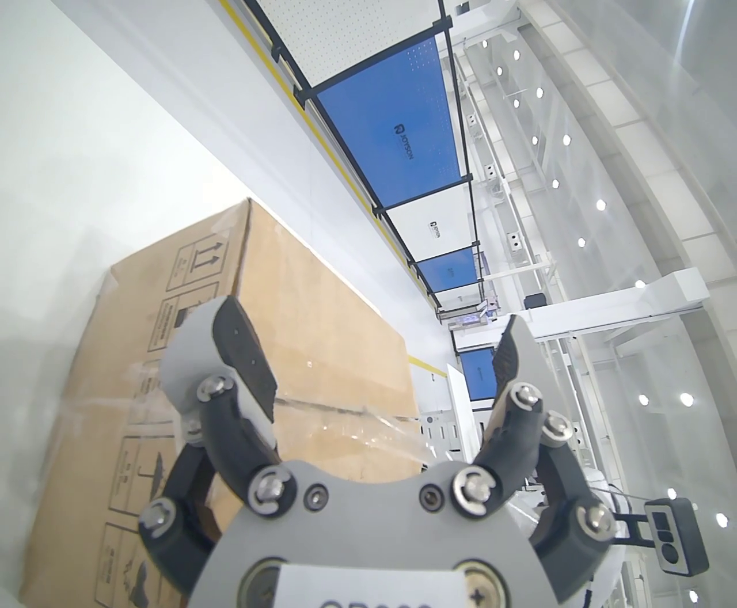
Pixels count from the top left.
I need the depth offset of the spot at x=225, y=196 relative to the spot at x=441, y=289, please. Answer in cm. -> -489
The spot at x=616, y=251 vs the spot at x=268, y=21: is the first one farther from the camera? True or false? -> true
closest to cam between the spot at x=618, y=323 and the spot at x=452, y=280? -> spot at x=452, y=280
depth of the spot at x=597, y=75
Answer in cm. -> 590
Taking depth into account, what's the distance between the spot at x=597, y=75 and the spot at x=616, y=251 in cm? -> 423
